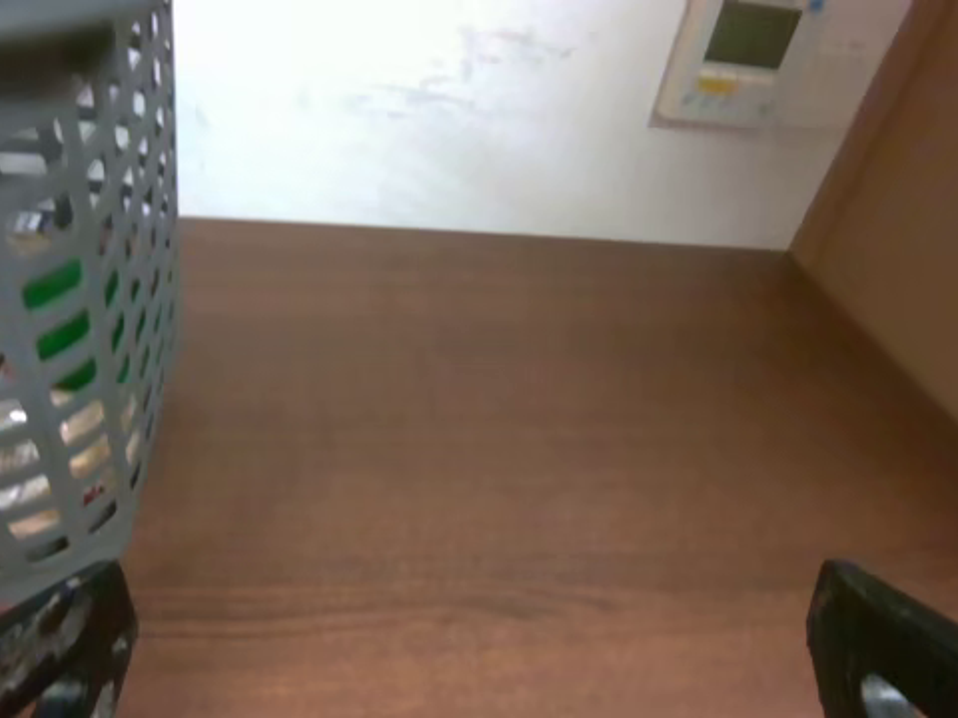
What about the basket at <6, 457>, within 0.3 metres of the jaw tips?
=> yes
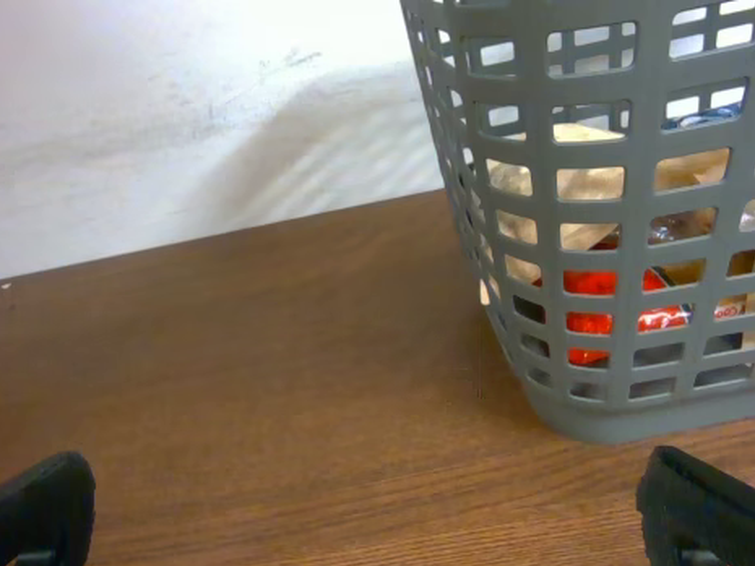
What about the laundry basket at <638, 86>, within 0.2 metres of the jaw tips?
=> yes
